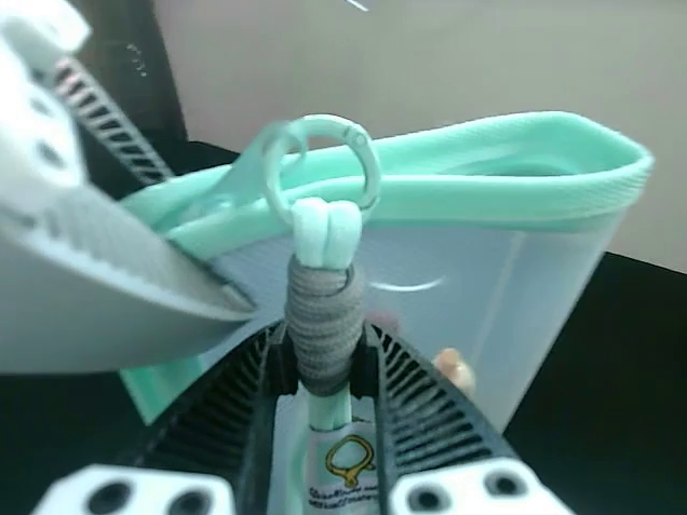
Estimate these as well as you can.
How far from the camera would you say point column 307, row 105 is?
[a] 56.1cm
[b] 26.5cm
[a] 56.1cm
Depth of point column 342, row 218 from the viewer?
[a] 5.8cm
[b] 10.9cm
[b] 10.9cm
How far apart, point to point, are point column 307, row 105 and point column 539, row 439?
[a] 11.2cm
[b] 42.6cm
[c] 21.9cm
[b] 42.6cm
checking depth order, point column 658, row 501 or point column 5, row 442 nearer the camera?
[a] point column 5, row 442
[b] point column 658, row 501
[b] point column 658, row 501
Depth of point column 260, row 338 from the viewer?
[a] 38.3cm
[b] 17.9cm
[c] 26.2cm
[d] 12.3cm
[d] 12.3cm
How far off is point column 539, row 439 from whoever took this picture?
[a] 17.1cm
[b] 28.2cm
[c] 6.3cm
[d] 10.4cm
[b] 28.2cm
